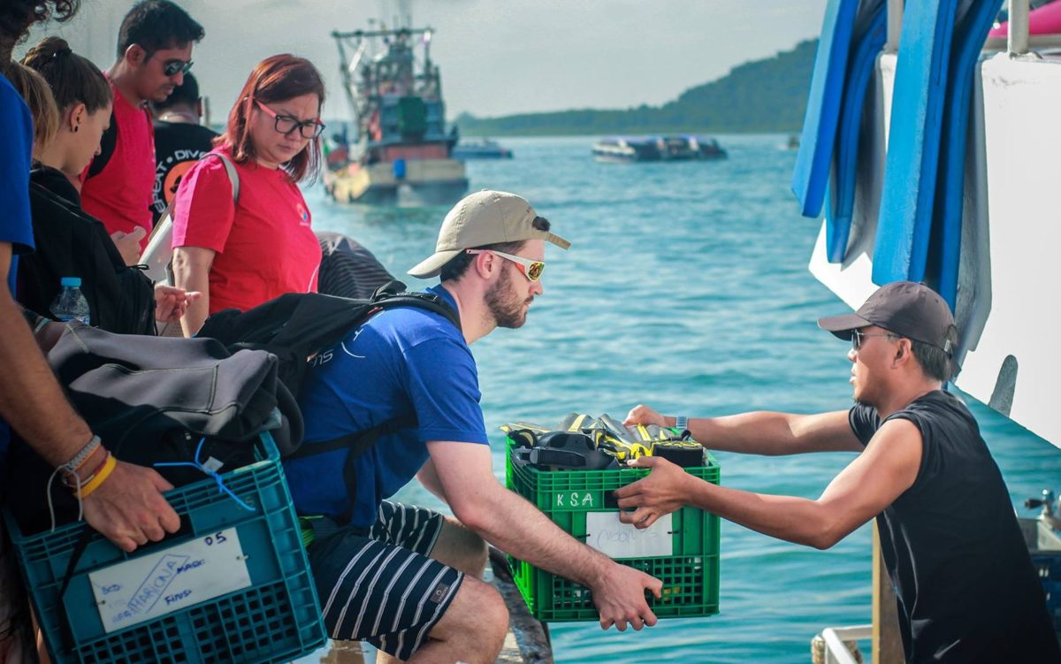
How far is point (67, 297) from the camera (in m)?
2.975
